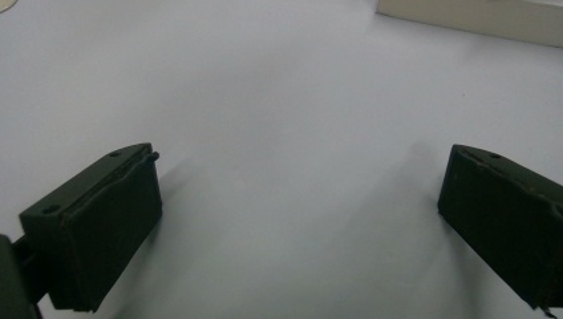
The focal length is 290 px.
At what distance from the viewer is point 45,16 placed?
126 mm

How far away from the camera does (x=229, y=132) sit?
10.5 centimetres

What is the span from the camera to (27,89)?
0.111m

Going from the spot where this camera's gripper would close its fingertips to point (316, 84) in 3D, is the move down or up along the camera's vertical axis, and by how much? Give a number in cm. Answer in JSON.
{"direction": "up", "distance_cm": 3.6}

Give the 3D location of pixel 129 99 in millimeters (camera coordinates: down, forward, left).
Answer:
(-23, 110, 58)

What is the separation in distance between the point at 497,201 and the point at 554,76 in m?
0.090

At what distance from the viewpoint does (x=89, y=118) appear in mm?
106

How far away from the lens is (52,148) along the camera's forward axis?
0.101 m

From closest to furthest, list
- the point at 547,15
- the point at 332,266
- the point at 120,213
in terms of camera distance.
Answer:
1. the point at 120,213
2. the point at 332,266
3. the point at 547,15

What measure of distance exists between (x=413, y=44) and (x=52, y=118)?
0.481 ft

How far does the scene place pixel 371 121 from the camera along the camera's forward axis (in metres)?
0.107

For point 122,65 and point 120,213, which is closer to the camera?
point 120,213

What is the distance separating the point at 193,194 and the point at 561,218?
3.63 inches

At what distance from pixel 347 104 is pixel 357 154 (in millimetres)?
21

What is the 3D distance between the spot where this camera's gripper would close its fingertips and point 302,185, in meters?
0.016

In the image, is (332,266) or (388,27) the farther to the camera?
(388,27)

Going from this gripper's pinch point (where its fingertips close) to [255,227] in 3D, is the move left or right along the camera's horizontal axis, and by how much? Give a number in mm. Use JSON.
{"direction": "left", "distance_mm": 18}

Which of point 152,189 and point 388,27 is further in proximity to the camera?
point 388,27

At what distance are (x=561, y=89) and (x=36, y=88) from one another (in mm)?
207

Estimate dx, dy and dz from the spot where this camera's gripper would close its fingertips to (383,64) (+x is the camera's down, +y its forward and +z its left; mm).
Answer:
(-45, 5, -32)

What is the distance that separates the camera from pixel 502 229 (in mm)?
66

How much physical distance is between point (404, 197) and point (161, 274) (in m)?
0.081

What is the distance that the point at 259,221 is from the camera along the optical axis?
93 millimetres

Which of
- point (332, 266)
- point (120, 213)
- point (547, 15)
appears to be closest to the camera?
point (120, 213)

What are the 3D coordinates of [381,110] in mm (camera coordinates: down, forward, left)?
(-18, 109, -39)

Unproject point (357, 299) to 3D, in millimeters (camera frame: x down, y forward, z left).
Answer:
(42, 85, -23)

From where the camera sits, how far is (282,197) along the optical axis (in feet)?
0.314
